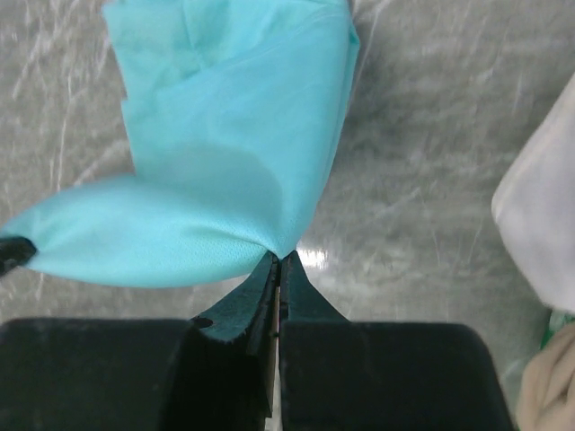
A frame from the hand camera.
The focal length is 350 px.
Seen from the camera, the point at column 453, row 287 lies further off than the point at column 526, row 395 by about six centimetres.
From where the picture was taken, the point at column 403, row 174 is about thirty centimetres away.
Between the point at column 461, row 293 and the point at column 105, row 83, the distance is forty-one centimetres.
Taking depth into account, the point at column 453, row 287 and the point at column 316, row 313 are twenty-six centimetres apart.
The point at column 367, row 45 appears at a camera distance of twenty-nine centimetres.
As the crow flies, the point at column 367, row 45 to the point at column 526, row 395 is twenty-nine centimetres.
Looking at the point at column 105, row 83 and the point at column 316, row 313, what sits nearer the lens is the point at column 316, row 313.
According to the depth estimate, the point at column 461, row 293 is thirty centimetres from the camera.
